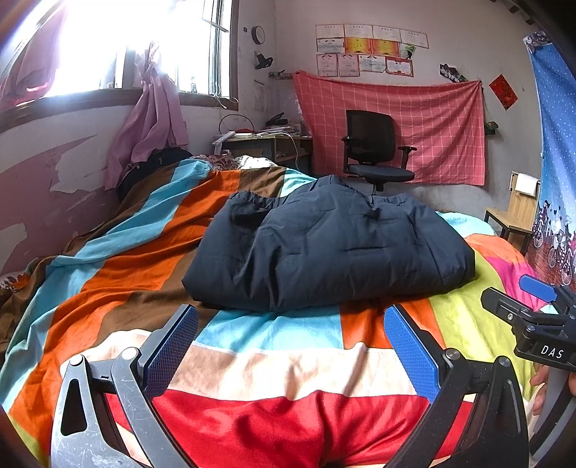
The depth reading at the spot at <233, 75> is 45.1 in.
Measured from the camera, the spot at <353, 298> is 12.1 in away.
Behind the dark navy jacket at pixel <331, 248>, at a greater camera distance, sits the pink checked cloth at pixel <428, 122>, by 46.5 in.
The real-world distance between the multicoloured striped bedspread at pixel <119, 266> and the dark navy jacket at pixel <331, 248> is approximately 16.2 in.
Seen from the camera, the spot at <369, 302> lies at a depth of 13.1 in.
